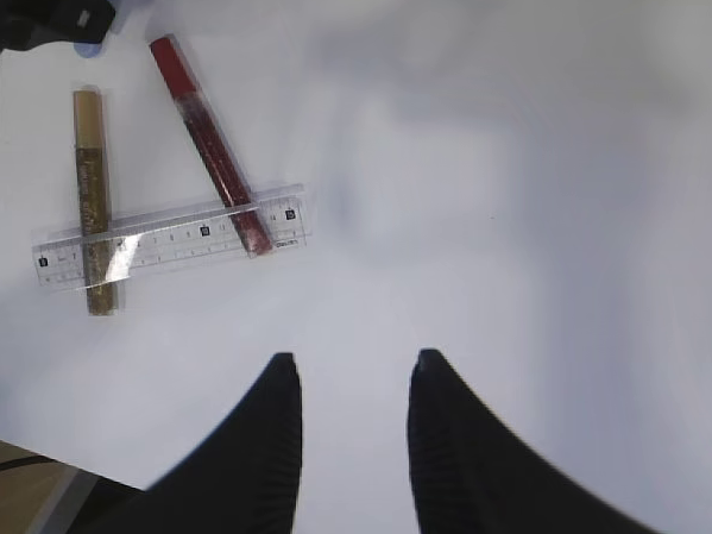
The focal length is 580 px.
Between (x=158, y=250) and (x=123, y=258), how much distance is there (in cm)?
2.2

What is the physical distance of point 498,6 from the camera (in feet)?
0.985

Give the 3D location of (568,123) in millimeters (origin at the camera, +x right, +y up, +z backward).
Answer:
(111, 75, -303)

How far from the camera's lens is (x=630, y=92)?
0.297 meters

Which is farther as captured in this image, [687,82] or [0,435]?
[0,435]

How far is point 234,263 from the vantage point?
1.121 ft

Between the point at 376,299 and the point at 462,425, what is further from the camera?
the point at 376,299

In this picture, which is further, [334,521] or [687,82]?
[334,521]

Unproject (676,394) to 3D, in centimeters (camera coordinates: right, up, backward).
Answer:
(17.1, -6.8, -31.7)

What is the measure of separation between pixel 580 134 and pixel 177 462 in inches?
11.87

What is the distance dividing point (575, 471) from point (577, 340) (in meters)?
0.074

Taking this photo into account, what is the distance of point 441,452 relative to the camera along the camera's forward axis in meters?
0.088

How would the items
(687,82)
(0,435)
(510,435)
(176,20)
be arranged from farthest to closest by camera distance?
(0,435) > (176,20) > (687,82) > (510,435)

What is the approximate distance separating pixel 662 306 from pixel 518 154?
110 mm

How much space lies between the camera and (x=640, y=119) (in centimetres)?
29.8

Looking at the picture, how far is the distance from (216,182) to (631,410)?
0.259 metres

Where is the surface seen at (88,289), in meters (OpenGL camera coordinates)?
(-0.157, -0.013, -0.344)

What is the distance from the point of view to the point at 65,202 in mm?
351

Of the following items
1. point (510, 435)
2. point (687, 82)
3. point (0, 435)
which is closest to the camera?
point (510, 435)

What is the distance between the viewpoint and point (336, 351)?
34.0 centimetres

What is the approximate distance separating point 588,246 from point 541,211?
0.102 feet

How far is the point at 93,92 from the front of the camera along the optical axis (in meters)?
0.333

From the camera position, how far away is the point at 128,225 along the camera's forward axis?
349 millimetres
